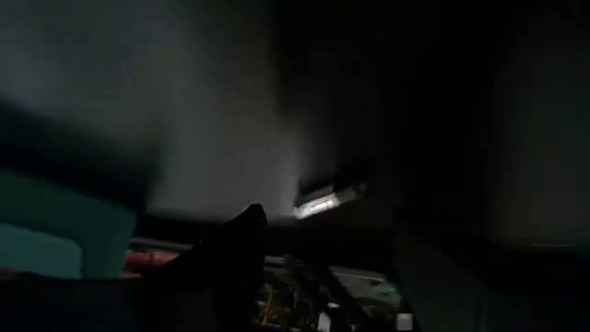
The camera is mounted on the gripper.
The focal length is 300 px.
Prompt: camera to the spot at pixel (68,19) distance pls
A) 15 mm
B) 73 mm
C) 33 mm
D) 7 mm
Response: B

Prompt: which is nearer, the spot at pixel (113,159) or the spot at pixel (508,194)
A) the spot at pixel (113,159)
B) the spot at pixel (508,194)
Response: B

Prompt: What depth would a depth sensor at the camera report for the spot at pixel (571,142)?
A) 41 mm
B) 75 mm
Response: B

